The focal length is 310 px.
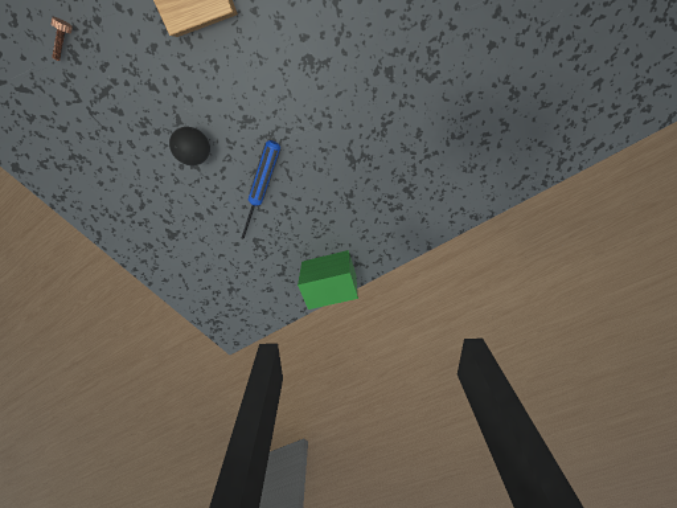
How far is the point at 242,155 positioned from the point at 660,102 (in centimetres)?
45.6

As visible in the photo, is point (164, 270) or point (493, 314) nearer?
point (164, 270)

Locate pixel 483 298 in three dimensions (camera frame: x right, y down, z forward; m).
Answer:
(0.656, 0.201, 1.427)

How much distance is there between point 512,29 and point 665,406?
2591 millimetres

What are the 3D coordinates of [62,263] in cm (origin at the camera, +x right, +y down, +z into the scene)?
(-115.9, 4.2, 132.3)

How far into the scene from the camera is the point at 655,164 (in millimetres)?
1120

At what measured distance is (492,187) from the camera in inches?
15.03

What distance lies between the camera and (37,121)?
13.45 inches

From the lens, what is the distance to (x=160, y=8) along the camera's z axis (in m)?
0.278

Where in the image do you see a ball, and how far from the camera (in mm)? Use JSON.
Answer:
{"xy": [189, 146], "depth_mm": 319}

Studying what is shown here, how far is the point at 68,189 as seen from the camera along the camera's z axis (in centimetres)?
38.1

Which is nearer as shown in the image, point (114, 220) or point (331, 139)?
point (331, 139)

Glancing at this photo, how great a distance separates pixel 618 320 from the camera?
1500 mm

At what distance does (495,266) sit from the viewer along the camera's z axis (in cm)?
133.9

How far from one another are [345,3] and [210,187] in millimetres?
238

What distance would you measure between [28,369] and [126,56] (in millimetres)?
2122

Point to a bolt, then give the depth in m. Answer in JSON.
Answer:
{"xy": [60, 36], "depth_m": 0.296}

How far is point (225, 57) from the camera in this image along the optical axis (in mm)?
312

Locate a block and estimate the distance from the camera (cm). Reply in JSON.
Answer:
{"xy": [328, 279], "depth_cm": 38.4}

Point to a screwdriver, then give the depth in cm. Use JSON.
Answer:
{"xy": [262, 177], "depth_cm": 35.7}

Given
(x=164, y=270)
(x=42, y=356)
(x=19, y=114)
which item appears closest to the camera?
(x=19, y=114)
